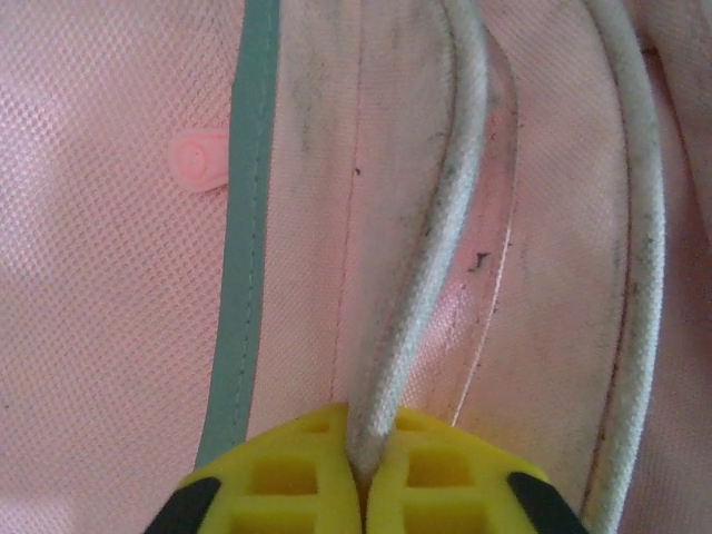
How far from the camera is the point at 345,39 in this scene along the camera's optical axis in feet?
0.32

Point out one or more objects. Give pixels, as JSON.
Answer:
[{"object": "grubby white piping cord", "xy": [434, 244]}]

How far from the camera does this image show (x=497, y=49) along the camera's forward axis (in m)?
0.09

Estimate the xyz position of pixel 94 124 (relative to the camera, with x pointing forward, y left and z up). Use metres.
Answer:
(0.106, 0.064, 0.035)

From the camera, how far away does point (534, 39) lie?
0.09 meters

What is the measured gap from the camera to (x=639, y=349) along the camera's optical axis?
77mm

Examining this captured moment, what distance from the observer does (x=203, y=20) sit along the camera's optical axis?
101 millimetres

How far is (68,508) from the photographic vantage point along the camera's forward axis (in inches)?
4.66

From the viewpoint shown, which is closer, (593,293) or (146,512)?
(593,293)

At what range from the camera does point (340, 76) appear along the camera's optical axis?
9.7cm

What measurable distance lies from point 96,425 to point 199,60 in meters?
0.10

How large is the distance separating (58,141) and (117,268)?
0.03 meters

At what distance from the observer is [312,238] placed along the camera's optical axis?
0.10 metres

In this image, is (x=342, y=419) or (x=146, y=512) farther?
(x=146, y=512)

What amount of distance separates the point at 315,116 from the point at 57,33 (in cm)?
6.4

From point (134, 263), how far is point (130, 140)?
3.0 cm

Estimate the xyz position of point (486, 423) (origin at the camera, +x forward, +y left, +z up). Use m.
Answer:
(0.092, -0.028, -0.033)
